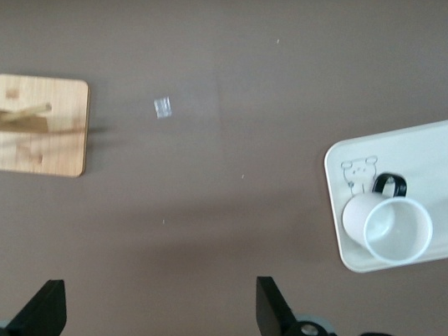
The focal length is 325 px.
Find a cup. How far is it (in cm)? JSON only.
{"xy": [390, 226], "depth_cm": 53.4}
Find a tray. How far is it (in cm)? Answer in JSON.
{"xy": [348, 156], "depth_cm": 52.7}
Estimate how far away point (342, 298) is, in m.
0.544
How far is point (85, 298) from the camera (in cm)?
56.4
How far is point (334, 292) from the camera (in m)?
0.544
